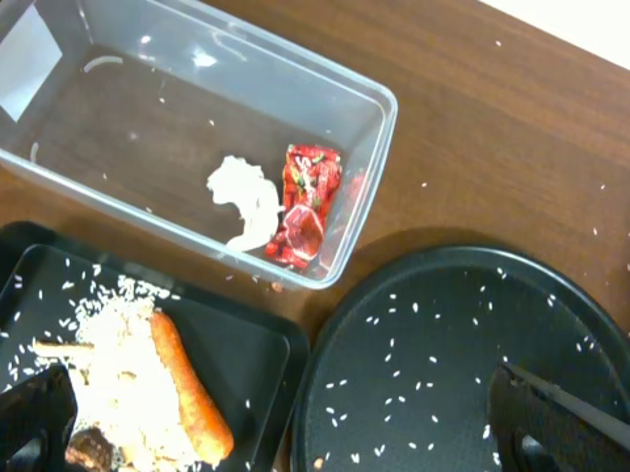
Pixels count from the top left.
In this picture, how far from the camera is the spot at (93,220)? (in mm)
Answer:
Around 377 mm.
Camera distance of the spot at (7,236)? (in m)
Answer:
Depth: 0.328 m.
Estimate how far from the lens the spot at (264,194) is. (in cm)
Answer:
It's about 39.9 cm away.
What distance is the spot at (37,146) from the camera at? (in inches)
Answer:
Maybe 15.0 in.
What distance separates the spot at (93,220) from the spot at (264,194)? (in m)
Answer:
I get 0.159 m.
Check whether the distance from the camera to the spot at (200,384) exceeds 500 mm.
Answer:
No.
